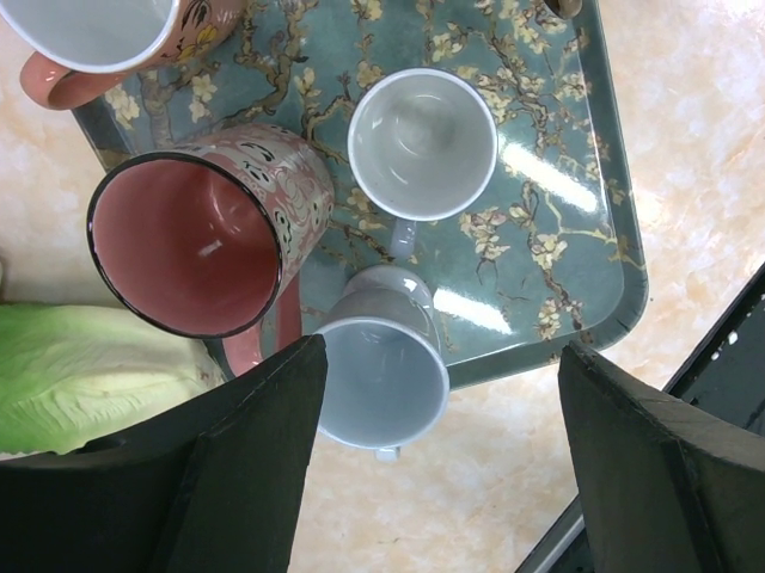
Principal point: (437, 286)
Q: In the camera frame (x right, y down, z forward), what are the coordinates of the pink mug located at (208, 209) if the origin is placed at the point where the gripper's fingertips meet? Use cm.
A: [-14.2, -6.7, 16.9]
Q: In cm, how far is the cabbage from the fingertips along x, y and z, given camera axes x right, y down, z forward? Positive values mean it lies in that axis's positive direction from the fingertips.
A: [-23.0, 3.4, 15.1]
